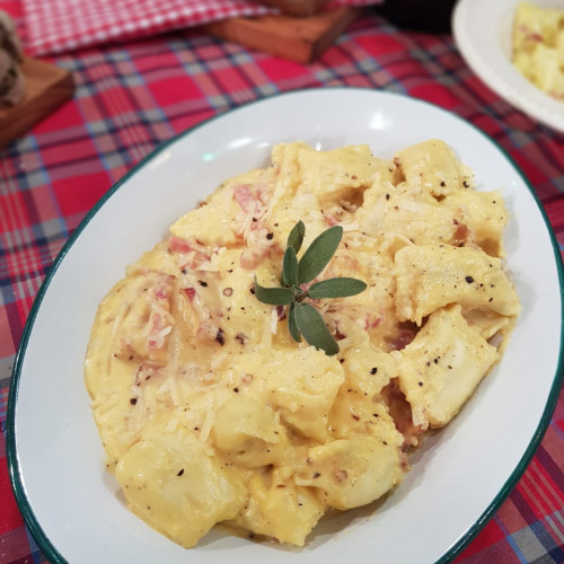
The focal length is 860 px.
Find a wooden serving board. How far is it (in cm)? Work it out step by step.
Pixel: (288, 33)
Opposite edges: (206, 31), (355, 18)
Span in the image = √((355 - 206)² + (31 - 18)²) = 150 px
True span ≈ 11.4 cm
Depth = focal length · true span / span in the image = 860 · 11.4 / 150 = 65.4 cm
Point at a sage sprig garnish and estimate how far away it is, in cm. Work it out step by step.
Pixel: (316, 291)
Opposite edges: (302, 221), (307, 341)
Span in the image = √((307 - 302)² + (341 - 221)²) = 120 px
True span ≈ 5.4 cm
Depth = focal length · true span / span in the image = 860 · 5.4 / 120 = 38.7 cm
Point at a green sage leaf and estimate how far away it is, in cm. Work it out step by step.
Pixel: (336, 288)
Opposite edges: (308, 291), (366, 284)
Span in the image = √((366 - 308)² + (291 - 284)²) = 58 px
True span ≈ 2.6 cm
Depth = focal length · true span / span in the image = 860 · 2.6 / 58 = 38.6 cm
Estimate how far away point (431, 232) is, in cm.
43.2
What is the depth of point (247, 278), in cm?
41.6
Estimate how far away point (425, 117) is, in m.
0.505
